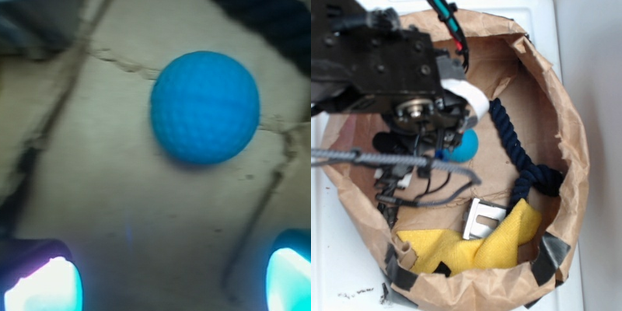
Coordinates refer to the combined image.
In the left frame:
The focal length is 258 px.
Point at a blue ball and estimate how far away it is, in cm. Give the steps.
Position in the image: (205, 106)
Opposite edges: (205, 51), (205, 164)
Size in pixels = 164 - 51 = 113 px
Real size ≈ 4.3 cm
Depth = focal length * real size / size in pixels = 258 * 4.3 / 113 = 9.8 cm
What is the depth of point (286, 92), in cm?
11.2
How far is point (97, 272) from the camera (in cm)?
11.3
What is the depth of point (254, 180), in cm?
11.3
